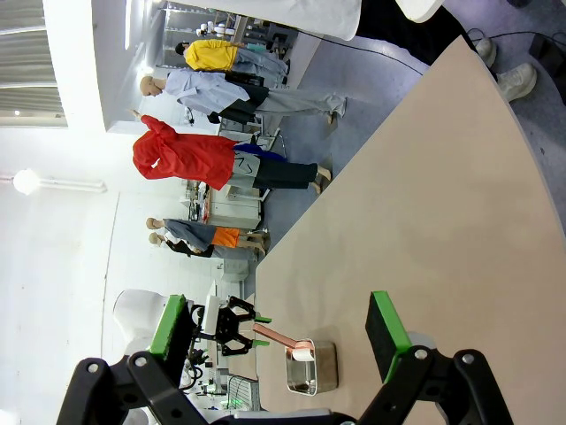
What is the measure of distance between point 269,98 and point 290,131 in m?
1.494

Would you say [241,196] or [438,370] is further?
[241,196]

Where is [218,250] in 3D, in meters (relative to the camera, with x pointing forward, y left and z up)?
(5.101, 1.066, -0.538)

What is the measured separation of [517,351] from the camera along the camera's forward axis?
263 millimetres

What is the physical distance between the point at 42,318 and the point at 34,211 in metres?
1.726

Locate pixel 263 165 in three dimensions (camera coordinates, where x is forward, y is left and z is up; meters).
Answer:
(2.592, 0.169, 0.422)

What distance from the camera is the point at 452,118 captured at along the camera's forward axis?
403 mm

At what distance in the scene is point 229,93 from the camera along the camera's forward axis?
2.194m

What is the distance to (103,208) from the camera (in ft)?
15.319

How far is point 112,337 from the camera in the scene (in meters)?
4.169

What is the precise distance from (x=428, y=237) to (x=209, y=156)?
228.2 cm

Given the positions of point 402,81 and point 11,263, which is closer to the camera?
point 402,81

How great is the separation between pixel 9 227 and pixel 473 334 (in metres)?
5.846

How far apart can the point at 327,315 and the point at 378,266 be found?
0.217 meters

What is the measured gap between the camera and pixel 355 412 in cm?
53.6

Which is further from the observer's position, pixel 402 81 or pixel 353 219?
pixel 402 81

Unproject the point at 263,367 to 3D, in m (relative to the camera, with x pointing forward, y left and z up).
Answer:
(1.122, 0.082, -0.571)

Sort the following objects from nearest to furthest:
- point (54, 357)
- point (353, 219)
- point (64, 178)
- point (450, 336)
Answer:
1. point (450, 336)
2. point (353, 219)
3. point (54, 357)
4. point (64, 178)

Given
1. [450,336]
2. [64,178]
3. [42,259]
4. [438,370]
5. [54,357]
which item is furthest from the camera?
[64,178]

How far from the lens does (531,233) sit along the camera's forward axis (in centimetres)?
27.4

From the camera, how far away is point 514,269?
291 millimetres

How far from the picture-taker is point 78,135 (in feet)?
11.778

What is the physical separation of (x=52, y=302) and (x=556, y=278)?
17.837 feet
